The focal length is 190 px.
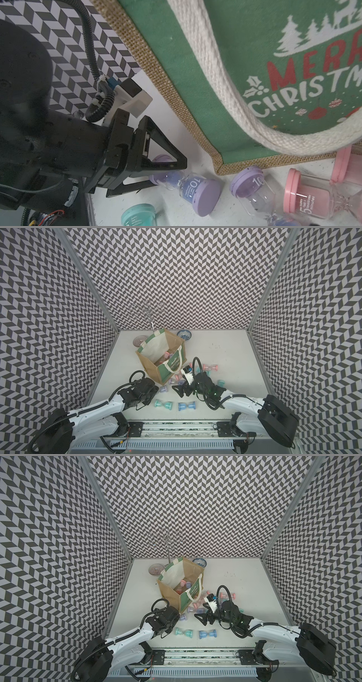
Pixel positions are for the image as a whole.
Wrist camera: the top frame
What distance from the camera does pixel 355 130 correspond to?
11.1 centimetres

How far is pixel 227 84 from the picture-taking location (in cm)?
11.6

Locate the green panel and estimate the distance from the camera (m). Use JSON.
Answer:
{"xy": [250, 14], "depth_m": 0.108}

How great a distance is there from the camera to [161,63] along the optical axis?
14.9 centimetres

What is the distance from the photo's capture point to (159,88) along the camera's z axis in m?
0.17

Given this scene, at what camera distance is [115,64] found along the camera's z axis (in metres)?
0.61

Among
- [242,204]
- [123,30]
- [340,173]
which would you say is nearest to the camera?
[123,30]

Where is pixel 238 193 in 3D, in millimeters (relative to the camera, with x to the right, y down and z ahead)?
(67, 88, 206)

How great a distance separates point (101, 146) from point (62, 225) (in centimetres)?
20.8

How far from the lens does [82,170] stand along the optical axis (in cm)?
20.7

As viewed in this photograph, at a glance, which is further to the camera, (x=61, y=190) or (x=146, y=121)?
(x=61, y=190)

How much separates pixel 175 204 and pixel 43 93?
0.20 metres

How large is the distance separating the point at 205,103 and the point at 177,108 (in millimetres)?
27

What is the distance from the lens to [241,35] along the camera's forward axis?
11.7 cm

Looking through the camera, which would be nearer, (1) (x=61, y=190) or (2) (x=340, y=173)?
(2) (x=340, y=173)

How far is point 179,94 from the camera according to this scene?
0.562 feet

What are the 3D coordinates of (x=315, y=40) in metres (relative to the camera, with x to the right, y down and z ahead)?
(0.087, -0.044, 0.118)

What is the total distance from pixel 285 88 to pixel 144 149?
15.5cm
